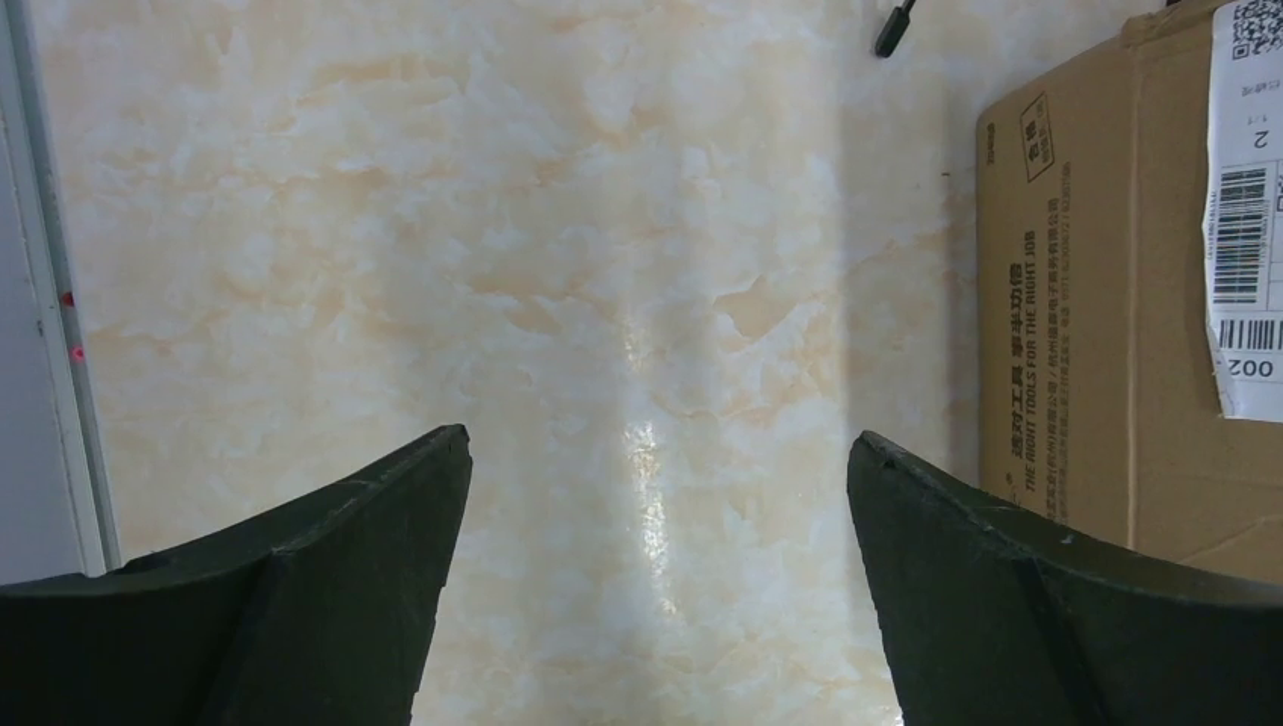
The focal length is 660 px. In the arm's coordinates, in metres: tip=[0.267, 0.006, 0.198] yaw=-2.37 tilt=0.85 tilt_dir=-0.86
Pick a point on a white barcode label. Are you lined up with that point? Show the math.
White barcode label: at (1244, 112)
Spot straight below the gripper: (625, 394)
Error right in the picture ≈ 0.183 m
Error up in the picture ≈ 0.097 m
Picture right, in the arm's axes = (cos(yaw), sin(yaw)) = (cos(-2.37), sin(-2.37)) = (-0.717, -0.697)
Picture up, in the arm's axes = (-sin(yaw), cos(yaw)) = (0.697, -0.717)
Move = error right × picture right + error up × picture up = 0.183 × (-0.717, -0.697) + 0.097 × (0.697, -0.717) = (-0.064, -0.197) m
Goal = tip + move = (0.267, 0.006) + (-0.064, -0.197) = (0.203, -0.191) m
Distance to move = √((-0.064)² + (-0.197)²) = 0.207 m
Lined up (within 0.02 m)? 0.207 ≥ 0.02, so no
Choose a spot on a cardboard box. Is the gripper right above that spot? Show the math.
Cardboard box: at (1115, 452)
Spot straight below the gripper: (625, 394)
Error right in the picture ≈ 0.176 m
Error up in the picture ≈ -0.013 m
Picture right, in the arm's axes = (cos(yaw), sin(yaw)) = (cos(-2.37), sin(-2.37)) = (-0.717, -0.697)
Picture up, in the arm's axes = (-sin(yaw), cos(yaw)) = (0.697, -0.717)
Move = error right × picture right + error up × picture up = 0.176 × (-0.717, -0.697) + (-0.013) × (0.697, -0.717) = (-0.135, -0.113) m
Goal = tip + move = (0.267, 0.006) + (-0.135, -0.113) = (0.132, -0.107) m
Distance to move = √((-0.135)² + (-0.113)²) = 0.176 m
Lined up (within 0.02 m)? 0.176 ≥ 0.02, so no
